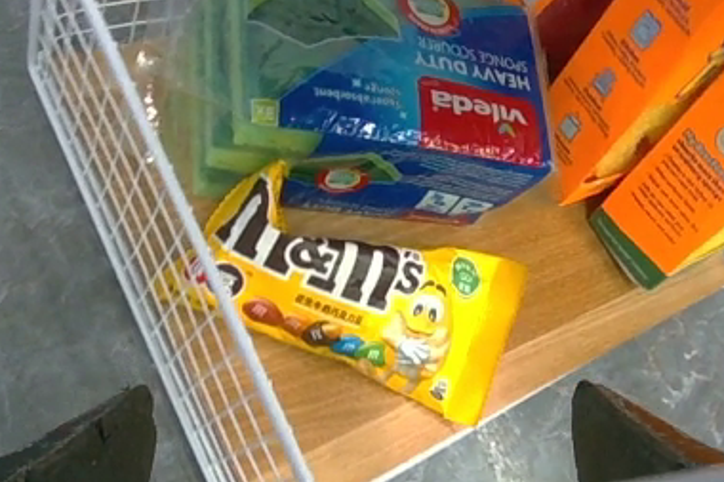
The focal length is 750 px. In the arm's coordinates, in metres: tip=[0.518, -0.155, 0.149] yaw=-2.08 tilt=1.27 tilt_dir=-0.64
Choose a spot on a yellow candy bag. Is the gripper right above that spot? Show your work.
Yellow candy bag: pixel (412, 319)
Where the gripper would land: (360, 409)
Error right in the image ~ 0.057 m
Error up in the image ~ 0.062 m
Image right, in the arm's axes = (cos(yaw), sin(yaw)) = (cos(-2.08), sin(-2.08)) = (-0.487, -0.873)
Image up, in the arm's axes = (-sin(yaw), cos(yaw)) = (0.873, -0.487)
Move = error right * image right + error up * image up = 0.057 * (-0.487, -0.873) + 0.062 * (0.873, -0.487) = (0.026, -0.080) m
Goal = tip + move = (0.518, -0.155) + (0.026, -0.080) = (0.544, -0.235) m
Length of the move = sqrt(0.026**2 + (-0.080)**2) = 0.084 m
Lined up (within 0.02 m)? 0.084 >= 0.02, so no
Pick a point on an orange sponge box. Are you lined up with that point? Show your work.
Orange sponge box: pixel (684, 14)
Where the gripper would land: (360, 409)
Error right in the image ~ 0.130 m
Error up in the image ~ 0.159 m
Image right, in the arm's axes = (cos(yaw), sin(yaw)) = (cos(-2.08), sin(-2.08)) = (-0.487, -0.873)
Image up, in the arm's axes = (-sin(yaw), cos(yaw)) = (0.873, -0.487)
Move = error right * image right + error up * image up = 0.130 * (-0.487, -0.873) + 0.159 * (0.873, -0.487) = (0.075, -0.191) m
Goal = tip + move = (0.518, -0.155) + (0.075, -0.191) = (0.593, -0.346) m
Length of the move = sqrt(0.075**2 + (-0.191)**2) = 0.205 m
Lined up (within 0.02 m)? 0.205 >= 0.02, so no
